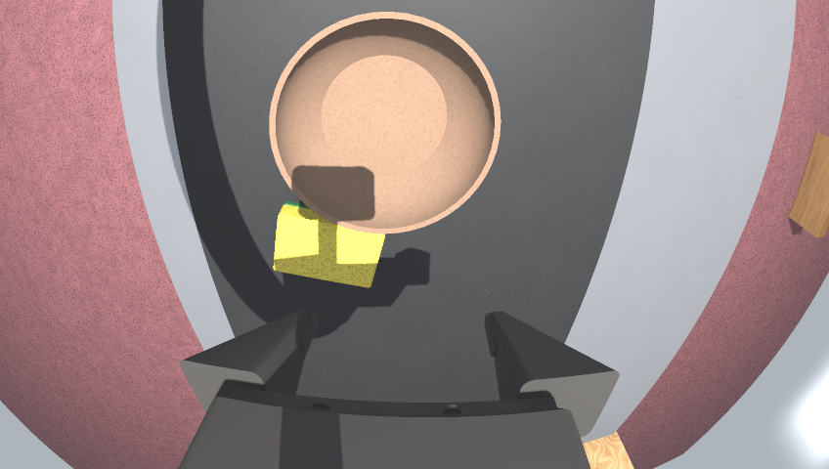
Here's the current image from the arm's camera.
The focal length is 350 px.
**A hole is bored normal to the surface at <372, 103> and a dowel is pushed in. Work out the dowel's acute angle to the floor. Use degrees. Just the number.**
90

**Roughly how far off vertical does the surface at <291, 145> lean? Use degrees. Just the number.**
27

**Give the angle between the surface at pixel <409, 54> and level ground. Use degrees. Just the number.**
42

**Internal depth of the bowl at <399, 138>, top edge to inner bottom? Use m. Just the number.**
0.042

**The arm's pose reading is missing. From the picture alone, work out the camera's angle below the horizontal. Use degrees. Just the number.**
58

